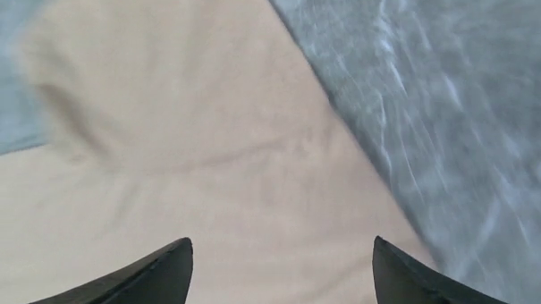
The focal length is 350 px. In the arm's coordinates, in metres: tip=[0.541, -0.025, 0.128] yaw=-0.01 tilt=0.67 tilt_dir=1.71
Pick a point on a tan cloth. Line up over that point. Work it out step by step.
Tan cloth: pixel (198, 130)
Where the gripper would land: (305, 195)
Gap right in the image ≈ -0.078 m
Gap up in the image ≈ 0.047 m
Image right, in the arm's axes = (cos(yaw), sin(yaw)) = (cos(-0.01), sin(-0.01)) = (1.000, -0.010)
Image up, in the arm's axes = (-sin(yaw), cos(yaw)) = (0.010, 1.000)
Move = gap right × image right + gap up × image up = -0.078 × (1.000, -0.010) + 0.047 × (0.010, 1.000) = (-0.078, 0.048) m
Target = tip + move = (0.541, -0.025) + (-0.078, 0.048) = (0.463, 0.023) m
Length of the move = √((-0.078)² + 0.048²) = 0.092 m
Lined up before the move (within 0.02 m)? 0.092 ≥ 0.02, so no
